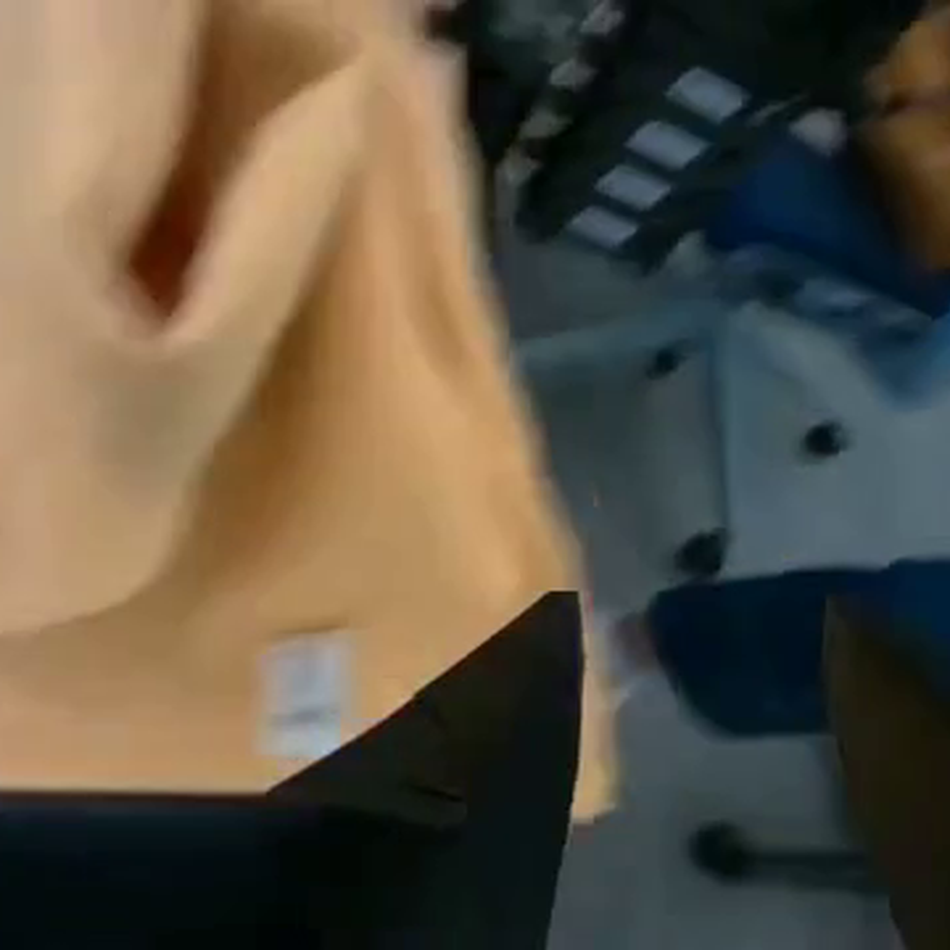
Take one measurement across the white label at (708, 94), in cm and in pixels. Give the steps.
Actual size ≈ 4.5 cm
Edges: (677, 79), (736, 109)
Size in the image = √((736 - 677)² + (109 - 79)²) = 66 px
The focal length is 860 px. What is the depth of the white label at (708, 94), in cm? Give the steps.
Depth = focal length × actual size / size in the image = 860 × 4.5 / 66 = 58.6 cm
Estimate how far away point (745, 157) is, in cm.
59.4
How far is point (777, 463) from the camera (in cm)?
147.4
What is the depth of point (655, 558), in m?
1.267
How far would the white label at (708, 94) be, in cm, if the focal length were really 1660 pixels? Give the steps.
Depth = focal length × actual size / size in the image = 1660 × 4.5 / 66 = 113.2 cm
